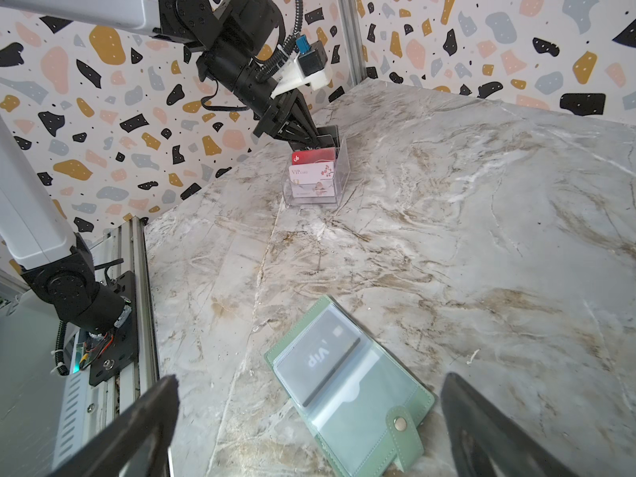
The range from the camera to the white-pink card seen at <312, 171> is 46.3 cm.
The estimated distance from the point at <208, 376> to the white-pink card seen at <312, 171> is 32.6 cm.
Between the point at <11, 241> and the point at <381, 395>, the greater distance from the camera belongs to the point at <11, 241>.
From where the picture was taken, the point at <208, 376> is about 33.0 cm away.
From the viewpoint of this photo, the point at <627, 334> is 23.9 cm away.
